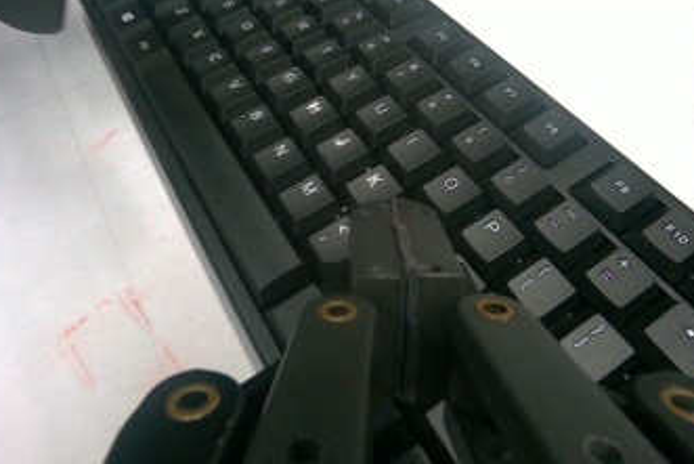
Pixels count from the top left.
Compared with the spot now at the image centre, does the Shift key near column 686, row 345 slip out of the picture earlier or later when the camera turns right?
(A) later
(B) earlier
A
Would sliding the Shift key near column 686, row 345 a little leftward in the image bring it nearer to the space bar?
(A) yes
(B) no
A
